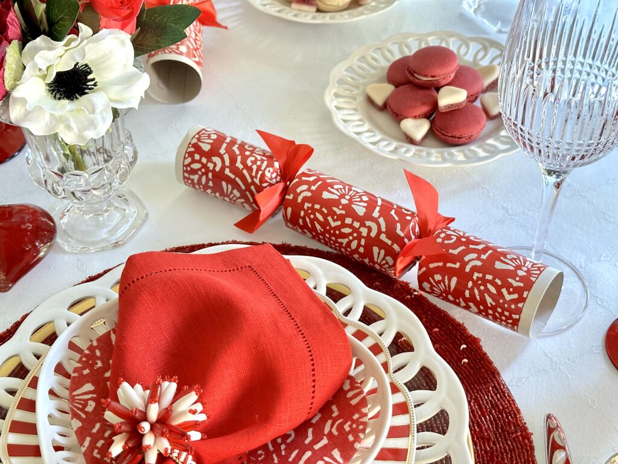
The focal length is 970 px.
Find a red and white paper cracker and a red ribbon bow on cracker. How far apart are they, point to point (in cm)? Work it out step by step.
Red and white paper cracker: pixel (374, 227), depth ≈ 75.0 cm
Red ribbon bow on cracker: pixel (425, 223), depth ≈ 75.5 cm
Gap in the image plane ≈ 4.0 cm
Depth gap = 75.5 − 75.0 = 0.5 cm
Straight-line distance = √(gap in the image plane² + depth gap²) = √(4.0² + 0.5²) = 4.0 cm
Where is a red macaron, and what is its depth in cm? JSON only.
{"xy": [459, 125], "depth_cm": 83.1}
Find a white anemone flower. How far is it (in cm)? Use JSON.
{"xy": [76, 84], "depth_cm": 66.0}
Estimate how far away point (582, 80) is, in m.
0.67
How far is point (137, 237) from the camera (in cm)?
79.8
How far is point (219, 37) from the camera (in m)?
1.01
